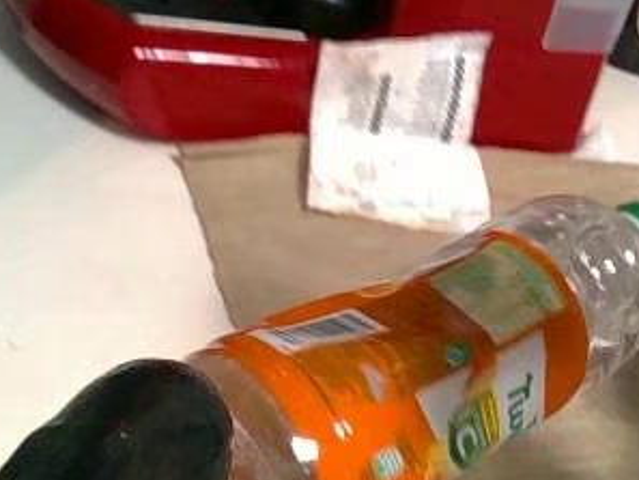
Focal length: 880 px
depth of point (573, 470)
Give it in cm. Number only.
23.3
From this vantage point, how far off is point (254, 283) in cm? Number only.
28.2
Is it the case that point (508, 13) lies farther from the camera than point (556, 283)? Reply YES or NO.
YES.
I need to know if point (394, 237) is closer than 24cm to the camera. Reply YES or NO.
NO.
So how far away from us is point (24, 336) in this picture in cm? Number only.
24.8
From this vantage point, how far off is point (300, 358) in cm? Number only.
17.3
